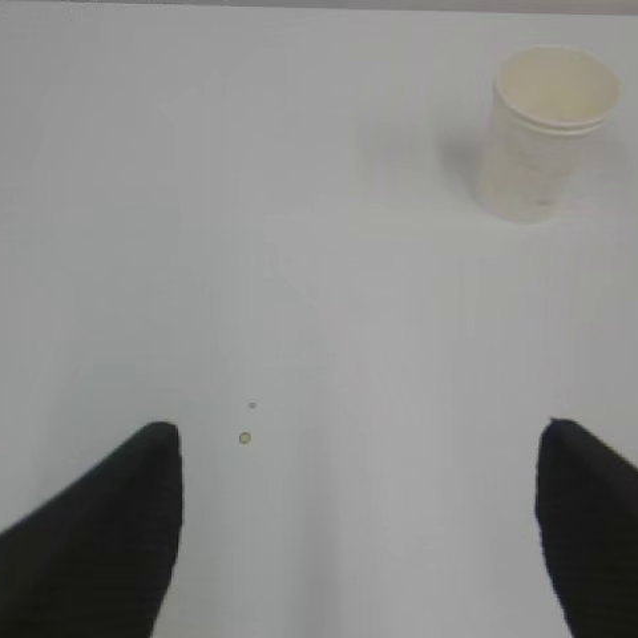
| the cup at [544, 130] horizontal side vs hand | Right. |
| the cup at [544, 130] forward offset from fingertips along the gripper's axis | 26.6 centimeters. |
